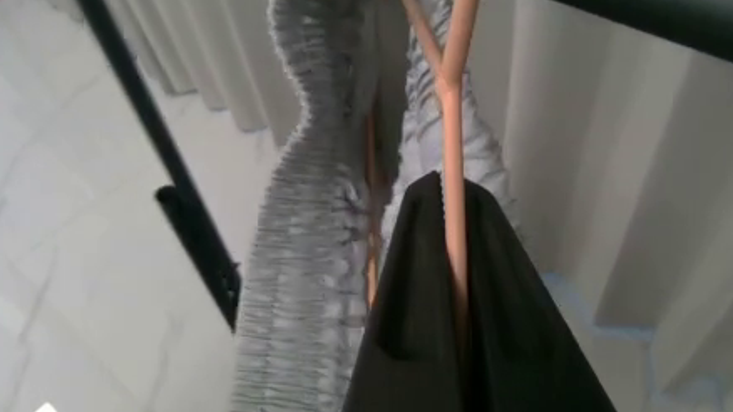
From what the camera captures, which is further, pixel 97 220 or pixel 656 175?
pixel 97 220

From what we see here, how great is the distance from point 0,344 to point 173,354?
443 mm

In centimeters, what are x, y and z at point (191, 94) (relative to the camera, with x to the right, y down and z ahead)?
(-59.9, -38.5, 190.6)

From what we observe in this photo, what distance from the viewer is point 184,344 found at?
51.72 inches

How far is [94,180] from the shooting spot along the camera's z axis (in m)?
1.70

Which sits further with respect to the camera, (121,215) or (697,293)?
(121,215)

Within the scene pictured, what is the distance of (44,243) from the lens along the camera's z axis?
1.56 meters

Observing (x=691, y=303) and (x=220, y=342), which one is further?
(x=220, y=342)

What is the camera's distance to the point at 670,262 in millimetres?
943

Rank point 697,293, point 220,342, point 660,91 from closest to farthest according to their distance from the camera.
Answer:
point 660,91
point 697,293
point 220,342

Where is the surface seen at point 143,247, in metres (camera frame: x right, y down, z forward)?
(-0.606, 0.111, 1.515)

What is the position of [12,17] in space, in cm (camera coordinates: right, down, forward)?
(-150.2, -80.2, 237.9)

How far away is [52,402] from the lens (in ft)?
4.12

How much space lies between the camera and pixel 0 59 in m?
2.18

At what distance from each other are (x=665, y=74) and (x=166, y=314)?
120.6cm

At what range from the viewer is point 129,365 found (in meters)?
1.29

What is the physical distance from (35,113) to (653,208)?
1.97m

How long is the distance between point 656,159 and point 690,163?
0.05 meters

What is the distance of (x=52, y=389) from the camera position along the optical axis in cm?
127.8

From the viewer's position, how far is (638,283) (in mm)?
1019

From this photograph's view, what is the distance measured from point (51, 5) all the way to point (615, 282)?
8.277 ft

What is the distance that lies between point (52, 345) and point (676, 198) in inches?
55.18

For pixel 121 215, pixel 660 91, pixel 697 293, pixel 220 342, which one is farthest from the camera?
pixel 121 215
